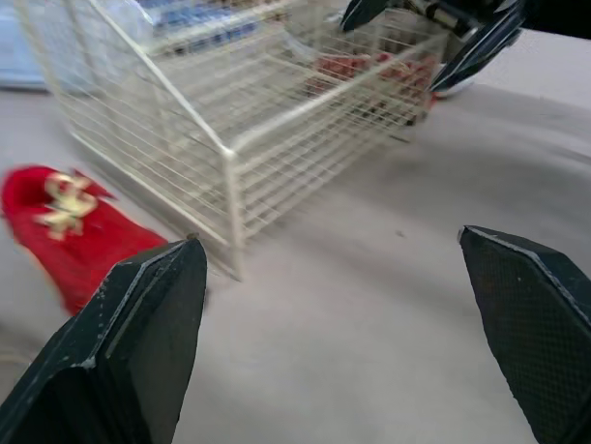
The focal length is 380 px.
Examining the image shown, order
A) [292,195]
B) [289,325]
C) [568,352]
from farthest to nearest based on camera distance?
[292,195] → [289,325] → [568,352]

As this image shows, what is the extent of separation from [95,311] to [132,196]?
256 millimetres

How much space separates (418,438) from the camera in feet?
0.589

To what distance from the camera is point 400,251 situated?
0.275 metres

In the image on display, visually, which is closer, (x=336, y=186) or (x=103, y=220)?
(x=103, y=220)

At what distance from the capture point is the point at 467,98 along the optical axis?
45.4 cm

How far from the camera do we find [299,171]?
0.335m

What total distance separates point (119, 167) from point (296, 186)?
0.146 meters

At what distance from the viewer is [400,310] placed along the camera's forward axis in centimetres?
23.7

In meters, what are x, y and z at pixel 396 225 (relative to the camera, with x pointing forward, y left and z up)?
(0.296, -0.078, -0.003)

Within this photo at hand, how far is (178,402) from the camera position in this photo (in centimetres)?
7.6

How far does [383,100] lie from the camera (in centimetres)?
37.0

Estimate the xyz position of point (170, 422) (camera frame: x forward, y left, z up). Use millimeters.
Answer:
(72, 24, -38)

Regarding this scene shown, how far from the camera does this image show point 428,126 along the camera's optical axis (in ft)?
1.333

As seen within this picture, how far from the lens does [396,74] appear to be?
34.4 cm

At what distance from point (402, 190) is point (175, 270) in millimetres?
279

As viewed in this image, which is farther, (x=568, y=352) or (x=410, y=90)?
(x=410, y=90)

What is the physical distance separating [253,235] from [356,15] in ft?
0.610

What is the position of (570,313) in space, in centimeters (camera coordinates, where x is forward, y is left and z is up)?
(6.1, -4.4, -1.5)

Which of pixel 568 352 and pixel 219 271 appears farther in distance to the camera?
pixel 219 271

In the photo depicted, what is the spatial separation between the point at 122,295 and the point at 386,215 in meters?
0.262

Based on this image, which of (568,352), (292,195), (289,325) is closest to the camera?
(568,352)

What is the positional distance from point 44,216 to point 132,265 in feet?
0.667
